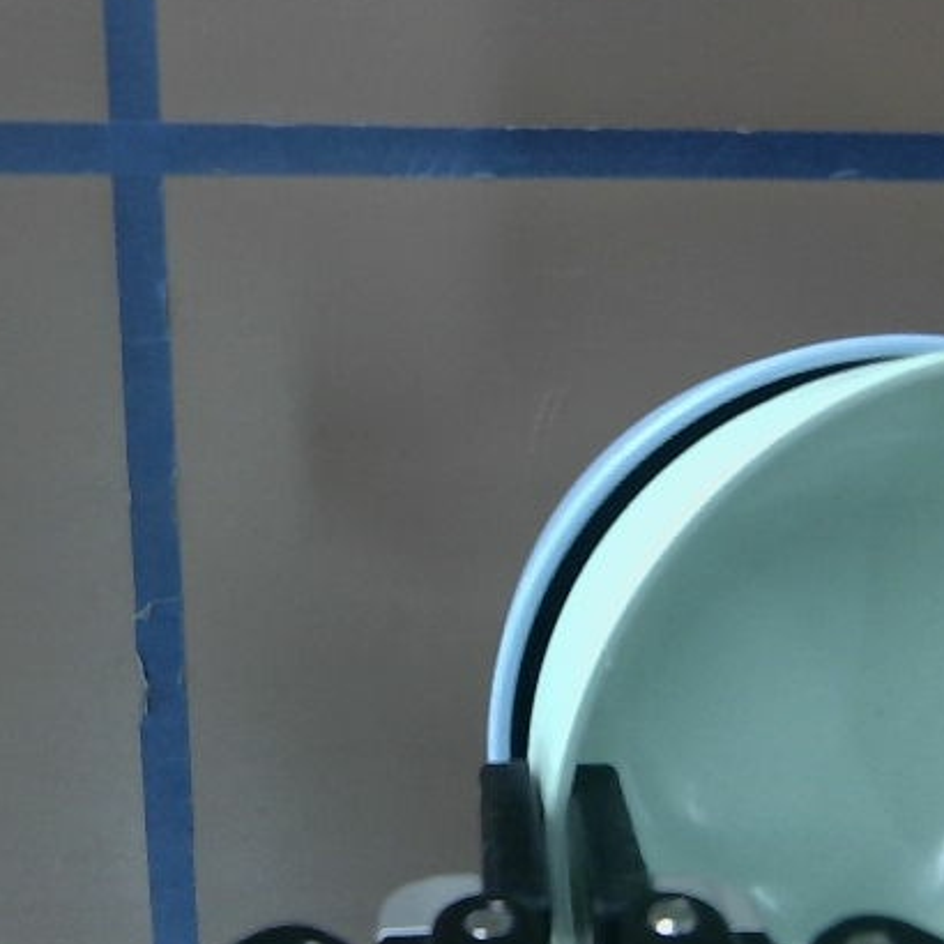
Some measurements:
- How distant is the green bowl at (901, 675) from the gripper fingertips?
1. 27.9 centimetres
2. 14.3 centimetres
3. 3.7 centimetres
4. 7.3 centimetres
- 4
